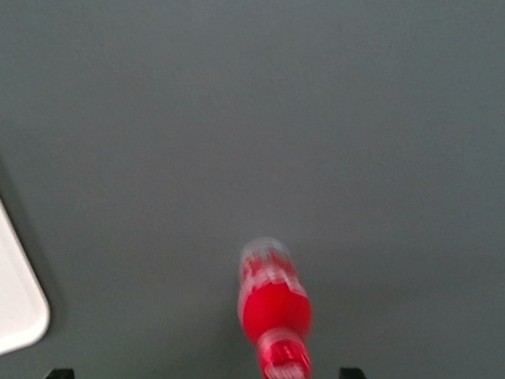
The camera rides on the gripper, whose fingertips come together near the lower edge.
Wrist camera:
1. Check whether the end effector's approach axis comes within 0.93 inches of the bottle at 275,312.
no
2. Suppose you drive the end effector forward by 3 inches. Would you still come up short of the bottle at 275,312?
yes
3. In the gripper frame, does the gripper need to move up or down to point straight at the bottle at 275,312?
down
